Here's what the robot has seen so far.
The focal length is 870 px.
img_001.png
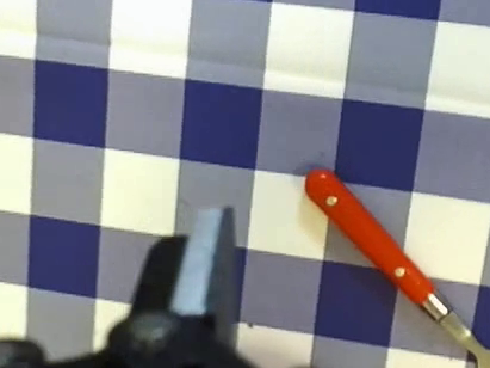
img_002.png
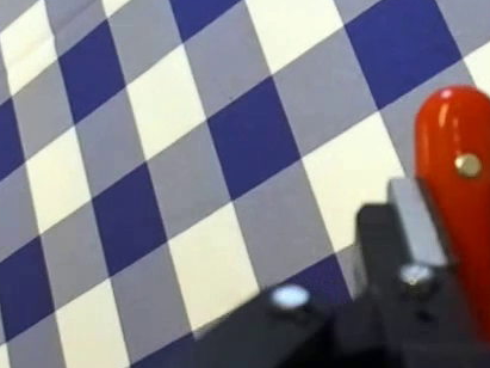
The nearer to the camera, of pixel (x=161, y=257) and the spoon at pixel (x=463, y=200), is the spoon at pixel (x=463, y=200).
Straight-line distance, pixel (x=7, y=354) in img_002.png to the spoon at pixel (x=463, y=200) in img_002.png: 15 inches.
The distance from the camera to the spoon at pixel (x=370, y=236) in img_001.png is 17 inches.
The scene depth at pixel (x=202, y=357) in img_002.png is 4 inches.
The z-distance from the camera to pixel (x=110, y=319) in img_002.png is 17 inches.
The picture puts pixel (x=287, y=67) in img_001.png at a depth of 17 inches.
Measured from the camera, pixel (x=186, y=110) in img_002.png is 17 inches away.
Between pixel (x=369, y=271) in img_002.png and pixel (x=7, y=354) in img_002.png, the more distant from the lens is pixel (x=7, y=354) in img_002.png.
